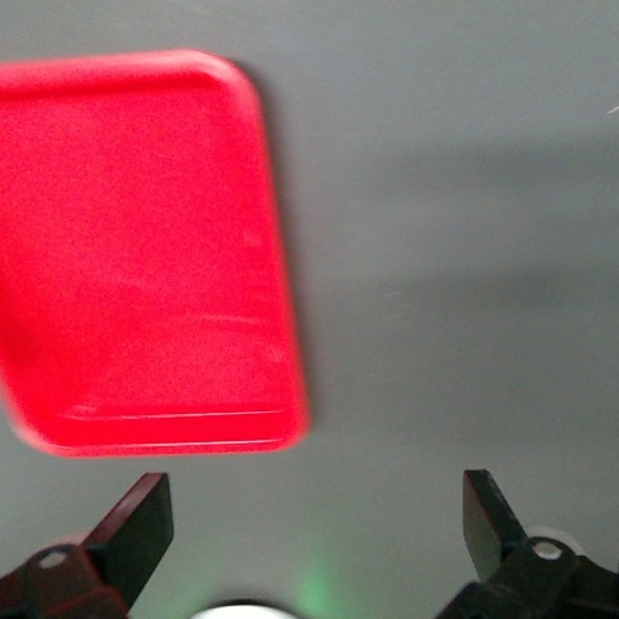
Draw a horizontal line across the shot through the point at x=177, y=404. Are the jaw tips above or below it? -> Below
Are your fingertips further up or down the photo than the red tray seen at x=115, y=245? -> Down
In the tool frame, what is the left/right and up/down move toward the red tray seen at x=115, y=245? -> Left 7.1 inches / up 3.8 inches
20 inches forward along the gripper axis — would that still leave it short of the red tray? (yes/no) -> No
